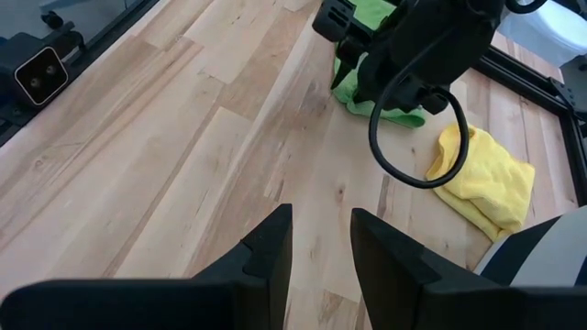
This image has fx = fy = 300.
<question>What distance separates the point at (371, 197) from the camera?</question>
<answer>14.3 inches</answer>
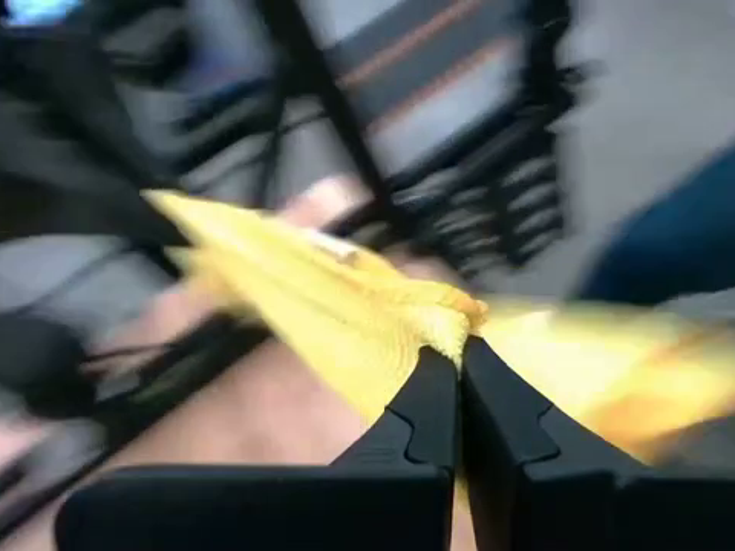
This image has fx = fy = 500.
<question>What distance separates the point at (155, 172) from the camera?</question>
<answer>7.6 inches</answer>
